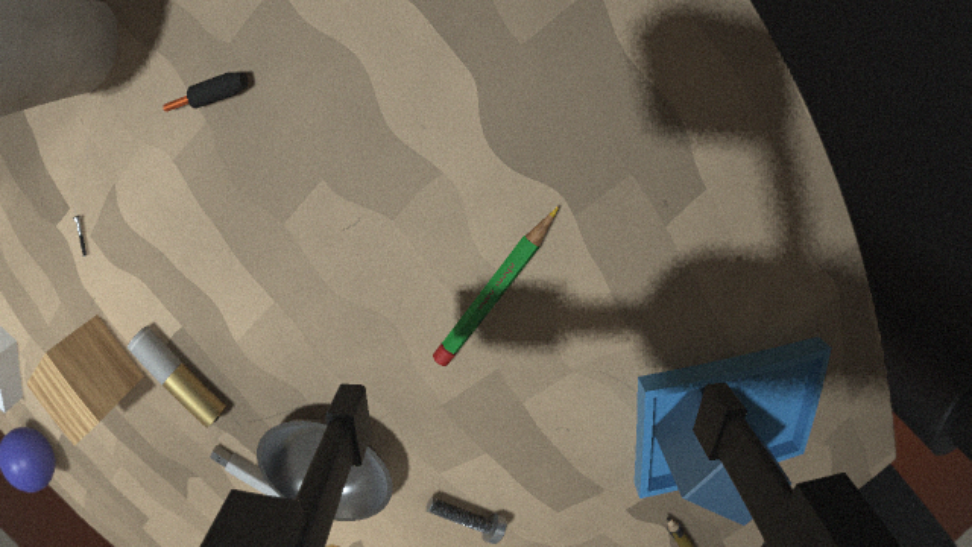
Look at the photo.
**Quick check: fingertips to the tray at <763, 395>, along the approach axis, how far?
A: 0.133m
B: 0.080m
C: 0.220m**
B

**Find the gripper displacement, left-right and up-down in the camera view, that aligns it with the bolt at <470, 518>.
A: 0.026m right, 0.136m up
B: 0.026m left, 0.136m up
C: 0.026m right, 0.136m down
D: 0.026m left, 0.136m down**
D

**How far are the tips of the gripper jaws from the battery at <175, 377>?
A: 0.821m
B: 0.407m
C: 0.201m
D: 0.100m**
C

**to reach the plug at <242, 470> the gripper should move how much each direction in its frame
A: 0.165m left, 0.110m up, 0.073m forward
B: 0.165m left, 0.110m down, 0.073m forward
C: 0.165m right, 0.110m down, 0.073m forward
D: 0.165m right, 0.110m up, 0.073m forward**
B

